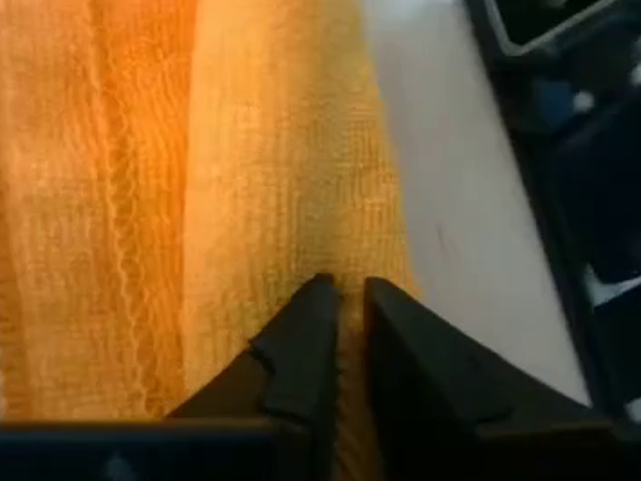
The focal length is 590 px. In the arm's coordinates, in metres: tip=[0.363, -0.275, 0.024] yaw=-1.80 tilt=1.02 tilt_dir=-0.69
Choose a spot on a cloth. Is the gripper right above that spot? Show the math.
Cloth: pixel (185, 172)
Going straight down, the gripper lands at: (310, 318)
Gap right in the image: about -0.032 m
Gap up in the image: about 0.021 m
Image right, in the arm's axes = (cos(yaw), sin(yaw)) = (cos(-1.80), sin(-1.80)) = (-0.227, -0.974)
Image up, in the arm's axes = (-sin(yaw), cos(yaw)) = (0.974, -0.227)
Move = gap right * image right + gap up * image up = -0.032 * (-0.227, -0.974) + 0.021 * (0.974, -0.227) = (0.028, 0.026) m
New position = tip + move = (0.363, -0.275) + (0.028, 0.026) = (0.391, -0.249) m
Distance to move = sqrt(0.028^2 + 0.026^2) = 0.038 m
Lined up (within 0.02 m)? 0.038 >= 0.02, so no
